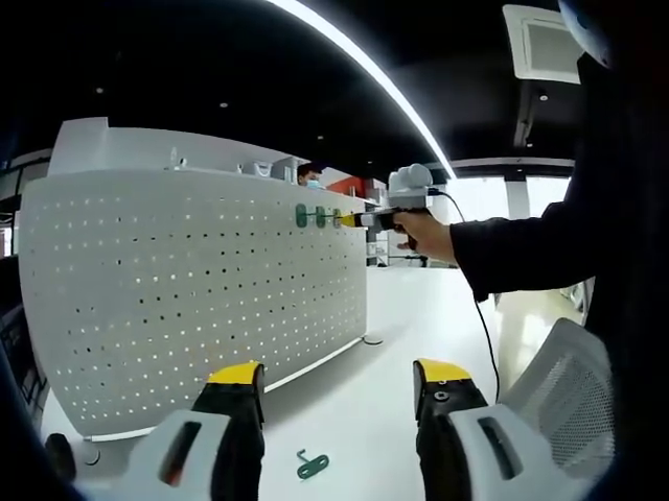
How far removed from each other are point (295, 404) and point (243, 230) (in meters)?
0.29

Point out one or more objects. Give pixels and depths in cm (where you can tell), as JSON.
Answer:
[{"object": "loose green hook", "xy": [313, 464]}, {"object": "white table", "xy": [418, 313], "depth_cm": 73.7}, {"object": "white perforated mounting plate", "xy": [200, 282], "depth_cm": 25.9}]

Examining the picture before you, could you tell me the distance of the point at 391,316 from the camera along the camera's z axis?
2.393 ft

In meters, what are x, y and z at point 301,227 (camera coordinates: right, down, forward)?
(-0.064, -0.058, 0.397)

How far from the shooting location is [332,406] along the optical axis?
0.30 meters

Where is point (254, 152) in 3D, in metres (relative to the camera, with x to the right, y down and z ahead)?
(-1.189, -1.538, 2.793)

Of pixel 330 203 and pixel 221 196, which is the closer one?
pixel 221 196

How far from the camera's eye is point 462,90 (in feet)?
6.17

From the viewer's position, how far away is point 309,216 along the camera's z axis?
0.41 m

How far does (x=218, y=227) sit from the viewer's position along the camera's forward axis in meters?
0.28

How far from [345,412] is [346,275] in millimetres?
301

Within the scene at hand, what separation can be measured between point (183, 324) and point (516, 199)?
6453mm

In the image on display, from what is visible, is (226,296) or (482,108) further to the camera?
(482,108)

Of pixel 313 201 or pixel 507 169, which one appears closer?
pixel 313 201

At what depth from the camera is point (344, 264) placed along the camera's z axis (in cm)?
50.1

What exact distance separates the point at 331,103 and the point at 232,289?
9.700ft

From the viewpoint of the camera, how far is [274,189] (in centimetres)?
34.7

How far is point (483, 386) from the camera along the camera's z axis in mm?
288
